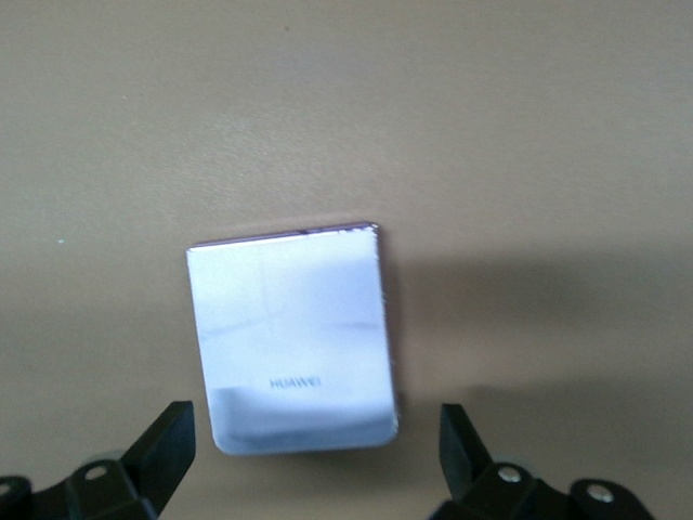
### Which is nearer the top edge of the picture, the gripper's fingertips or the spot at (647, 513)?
the gripper's fingertips

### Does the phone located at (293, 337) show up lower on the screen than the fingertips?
no

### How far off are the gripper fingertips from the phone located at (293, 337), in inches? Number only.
1.3

